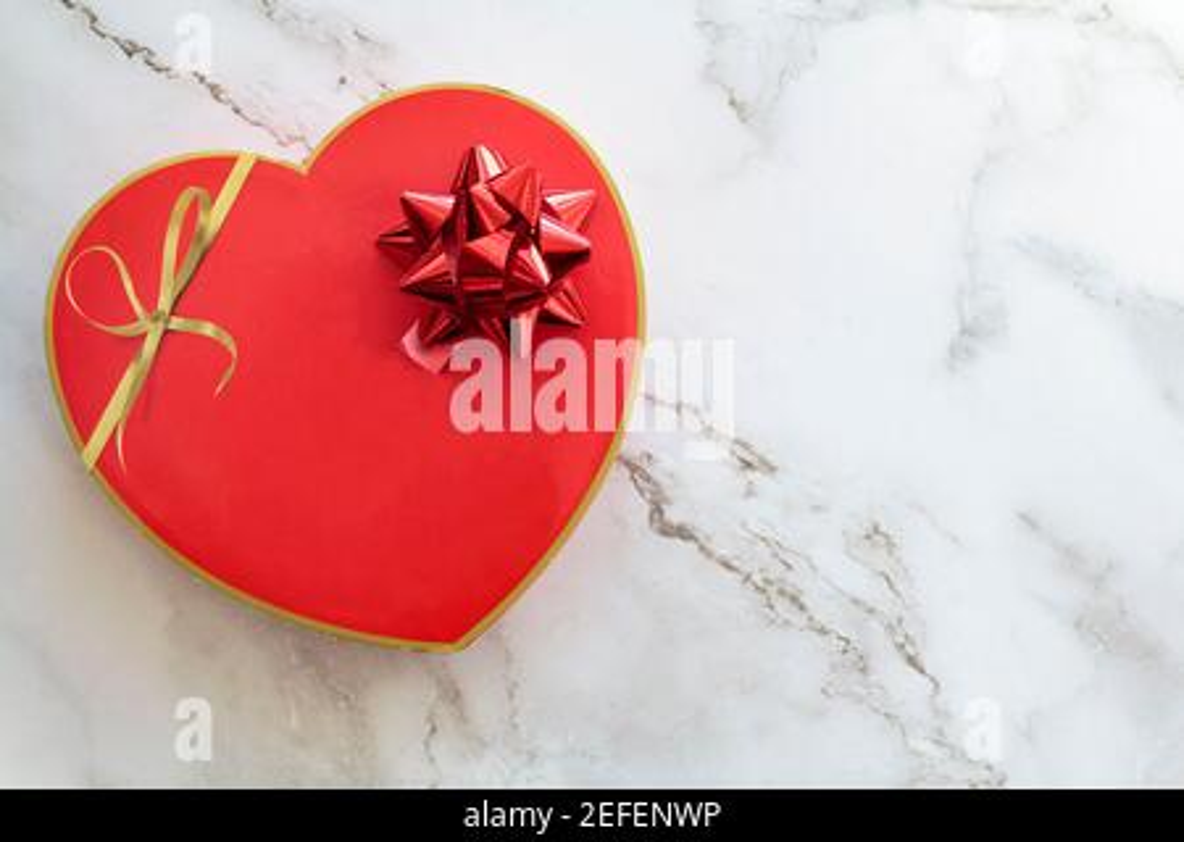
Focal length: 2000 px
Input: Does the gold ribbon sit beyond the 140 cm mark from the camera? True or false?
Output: False
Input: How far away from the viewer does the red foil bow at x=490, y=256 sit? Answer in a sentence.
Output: The red foil bow at x=490, y=256 sits about 73.1 cm away.
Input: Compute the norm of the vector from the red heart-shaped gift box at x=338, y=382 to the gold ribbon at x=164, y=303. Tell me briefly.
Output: About 7.4 cm apart.
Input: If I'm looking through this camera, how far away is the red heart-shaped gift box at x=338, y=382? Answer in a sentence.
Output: That's 76.2 cm.
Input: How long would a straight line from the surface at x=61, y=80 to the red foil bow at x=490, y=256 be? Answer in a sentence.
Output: It comes to 21.1 cm.
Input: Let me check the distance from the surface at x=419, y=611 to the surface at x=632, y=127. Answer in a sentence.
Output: My estimate is 22.0 cm.
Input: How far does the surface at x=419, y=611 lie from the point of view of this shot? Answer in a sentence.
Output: The depth is 76.0 cm.
